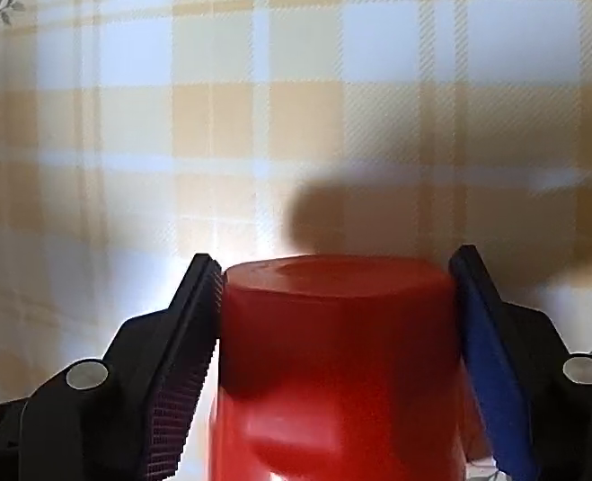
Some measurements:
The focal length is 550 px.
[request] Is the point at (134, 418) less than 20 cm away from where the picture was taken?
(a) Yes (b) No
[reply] (a) Yes
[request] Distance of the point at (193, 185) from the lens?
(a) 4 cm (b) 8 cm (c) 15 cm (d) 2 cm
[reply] (c) 15 cm
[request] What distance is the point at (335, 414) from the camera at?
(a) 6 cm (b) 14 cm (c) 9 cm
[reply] (c) 9 cm
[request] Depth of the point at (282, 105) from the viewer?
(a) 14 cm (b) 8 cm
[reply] (a) 14 cm
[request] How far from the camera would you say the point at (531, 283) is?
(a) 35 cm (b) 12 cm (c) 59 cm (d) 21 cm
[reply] (b) 12 cm
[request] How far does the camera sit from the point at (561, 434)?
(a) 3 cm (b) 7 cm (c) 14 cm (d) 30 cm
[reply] (b) 7 cm
